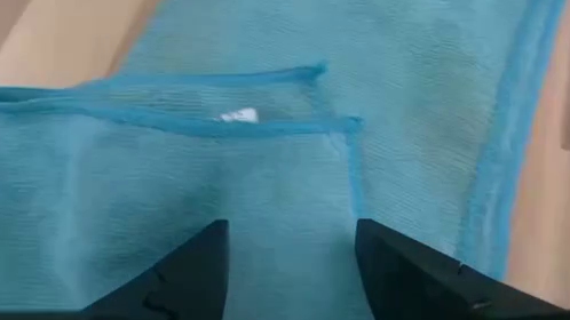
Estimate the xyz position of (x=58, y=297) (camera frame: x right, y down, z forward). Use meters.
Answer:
(-0.071, 0.043, 0.110)

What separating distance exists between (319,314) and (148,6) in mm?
134

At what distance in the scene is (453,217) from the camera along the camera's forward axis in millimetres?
137

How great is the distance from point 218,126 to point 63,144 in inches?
2.11

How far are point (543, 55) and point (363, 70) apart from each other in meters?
0.079

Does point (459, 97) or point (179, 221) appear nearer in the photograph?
point (179, 221)

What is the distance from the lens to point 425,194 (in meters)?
0.137

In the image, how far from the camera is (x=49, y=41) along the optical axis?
5.57 inches

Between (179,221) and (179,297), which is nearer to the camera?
(179,297)

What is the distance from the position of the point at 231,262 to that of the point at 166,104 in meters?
0.060

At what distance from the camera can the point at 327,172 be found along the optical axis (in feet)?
0.434

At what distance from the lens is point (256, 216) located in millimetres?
124

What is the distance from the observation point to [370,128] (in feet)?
0.461

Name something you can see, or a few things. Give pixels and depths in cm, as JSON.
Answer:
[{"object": "white label", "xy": [238, 114], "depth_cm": 13.3}]

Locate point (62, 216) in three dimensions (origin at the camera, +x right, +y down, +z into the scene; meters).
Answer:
(-0.073, 0.019, 0.117)

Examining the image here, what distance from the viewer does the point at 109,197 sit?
12.0 centimetres

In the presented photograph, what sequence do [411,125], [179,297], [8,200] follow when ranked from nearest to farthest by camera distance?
[179,297] < [8,200] < [411,125]

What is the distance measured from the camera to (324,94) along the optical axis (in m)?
0.142
